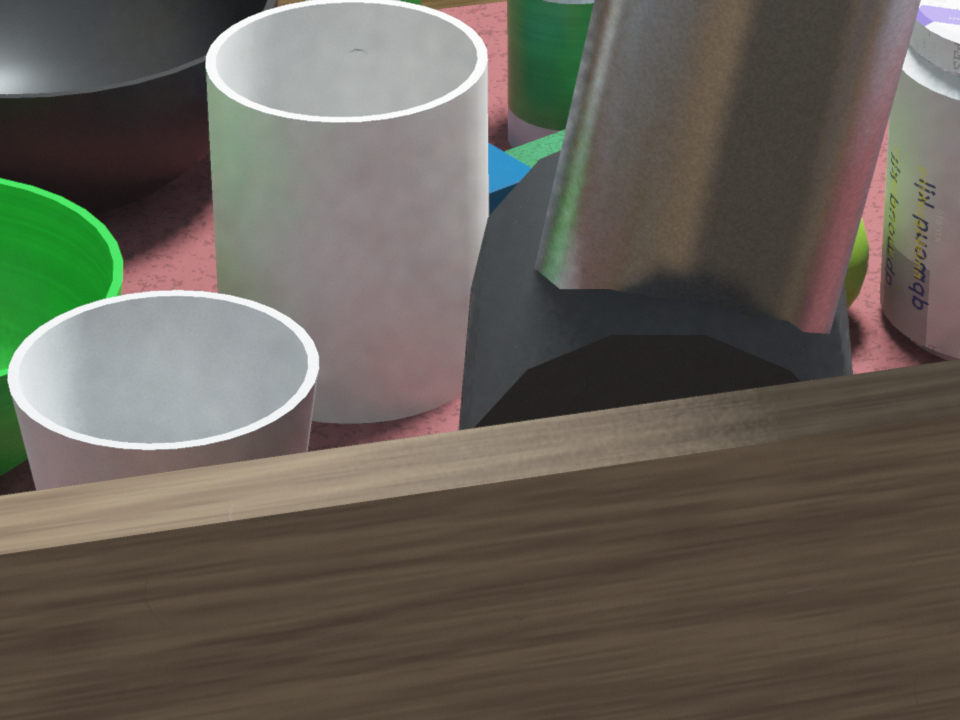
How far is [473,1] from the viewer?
3.210m

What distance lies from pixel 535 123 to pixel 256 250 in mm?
201

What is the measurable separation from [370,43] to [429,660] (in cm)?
55.4

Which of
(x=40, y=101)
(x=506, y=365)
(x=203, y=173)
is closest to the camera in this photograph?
(x=506, y=365)

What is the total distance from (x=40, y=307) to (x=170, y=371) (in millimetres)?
129

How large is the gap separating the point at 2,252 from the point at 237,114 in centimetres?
11.1

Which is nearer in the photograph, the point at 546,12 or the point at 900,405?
the point at 900,405

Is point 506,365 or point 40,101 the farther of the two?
point 40,101

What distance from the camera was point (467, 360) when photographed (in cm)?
105.0

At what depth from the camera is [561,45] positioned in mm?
1356

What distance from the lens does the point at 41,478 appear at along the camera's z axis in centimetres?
107.2

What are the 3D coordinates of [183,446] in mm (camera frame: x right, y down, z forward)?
(-83, 24, 1042)

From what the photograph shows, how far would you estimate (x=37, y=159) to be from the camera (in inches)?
50.70

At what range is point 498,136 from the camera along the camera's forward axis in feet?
4.604

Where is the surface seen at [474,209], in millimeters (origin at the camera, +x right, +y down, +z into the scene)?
(-2, -49, 1216)

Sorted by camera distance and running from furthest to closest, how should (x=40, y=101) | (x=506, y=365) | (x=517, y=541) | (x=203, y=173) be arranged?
(x=203, y=173) → (x=40, y=101) → (x=506, y=365) → (x=517, y=541)

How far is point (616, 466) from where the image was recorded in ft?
2.339

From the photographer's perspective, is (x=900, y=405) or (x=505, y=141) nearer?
(x=900, y=405)

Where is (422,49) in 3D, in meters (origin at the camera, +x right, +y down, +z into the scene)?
(-0.019, -0.104, 1.247)

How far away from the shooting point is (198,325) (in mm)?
1118

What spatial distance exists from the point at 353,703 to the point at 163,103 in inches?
23.29

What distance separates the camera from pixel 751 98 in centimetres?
95.0

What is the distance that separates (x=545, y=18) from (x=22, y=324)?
0.236 metres
